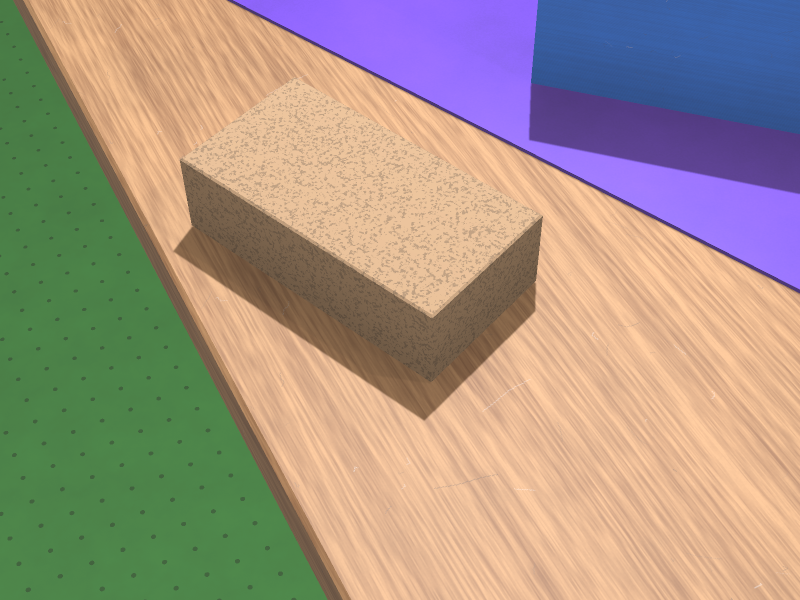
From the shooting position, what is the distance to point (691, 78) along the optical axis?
550mm

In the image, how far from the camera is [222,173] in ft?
1.606

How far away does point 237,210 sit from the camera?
1.605ft

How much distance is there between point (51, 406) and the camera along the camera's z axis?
1.412m

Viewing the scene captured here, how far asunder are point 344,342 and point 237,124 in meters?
0.098

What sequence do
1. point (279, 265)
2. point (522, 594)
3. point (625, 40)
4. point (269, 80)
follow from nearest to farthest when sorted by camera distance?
point (522, 594), point (279, 265), point (625, 40), point (269, 80)

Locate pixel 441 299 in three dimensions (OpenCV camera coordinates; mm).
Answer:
(14, 0, 447)

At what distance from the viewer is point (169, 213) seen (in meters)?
0.528

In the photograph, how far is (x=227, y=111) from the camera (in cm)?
57.0

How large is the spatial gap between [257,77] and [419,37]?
0.078 m

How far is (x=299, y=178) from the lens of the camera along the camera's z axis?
487 mm

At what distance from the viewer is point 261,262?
50.2cm

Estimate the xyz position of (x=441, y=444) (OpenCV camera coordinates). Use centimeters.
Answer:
(1.4, 5.0, 45.2)

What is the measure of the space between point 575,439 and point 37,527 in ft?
3.203

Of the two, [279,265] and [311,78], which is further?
[311,78]

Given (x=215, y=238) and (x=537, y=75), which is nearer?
(x=215, y=238)

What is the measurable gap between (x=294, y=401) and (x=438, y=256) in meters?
0.073
